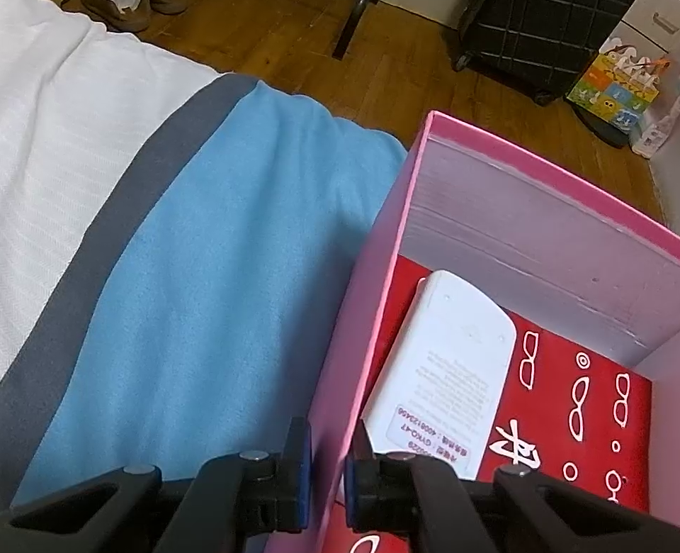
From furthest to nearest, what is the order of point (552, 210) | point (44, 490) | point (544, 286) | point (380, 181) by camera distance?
point (380, 181)
point (544, 286)
point (552, 210)
point (44, 490)

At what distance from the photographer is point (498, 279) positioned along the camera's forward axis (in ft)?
0.900

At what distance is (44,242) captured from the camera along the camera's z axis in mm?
231

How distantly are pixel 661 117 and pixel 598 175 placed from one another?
1.259 ft

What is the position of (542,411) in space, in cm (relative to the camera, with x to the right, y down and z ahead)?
(10.7, 6.9, 25.8)

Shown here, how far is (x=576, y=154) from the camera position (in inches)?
53.39

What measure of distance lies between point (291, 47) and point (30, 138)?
0.993 m

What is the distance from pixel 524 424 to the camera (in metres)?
0.251

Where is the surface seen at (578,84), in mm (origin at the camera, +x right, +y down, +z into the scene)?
(728, -593, 1430)

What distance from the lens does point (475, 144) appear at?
0.224 metres

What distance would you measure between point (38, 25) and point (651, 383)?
1.627 ft

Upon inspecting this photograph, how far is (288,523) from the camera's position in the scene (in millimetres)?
94

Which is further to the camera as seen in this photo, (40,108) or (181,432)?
(40,108)

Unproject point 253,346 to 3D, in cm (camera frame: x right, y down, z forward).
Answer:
(-4.0, 3.2, 24.3)

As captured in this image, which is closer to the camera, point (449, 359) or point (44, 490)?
point (44, 490)

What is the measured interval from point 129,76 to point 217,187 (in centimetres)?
12.0

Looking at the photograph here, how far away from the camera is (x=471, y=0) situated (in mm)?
1309

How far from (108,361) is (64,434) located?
0.038 m

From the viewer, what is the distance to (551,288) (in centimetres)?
27.1

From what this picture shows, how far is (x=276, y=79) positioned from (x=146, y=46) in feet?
2.449

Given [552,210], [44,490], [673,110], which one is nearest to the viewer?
[44,490]

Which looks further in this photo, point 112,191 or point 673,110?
point 673,110

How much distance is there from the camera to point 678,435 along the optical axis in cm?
24.8
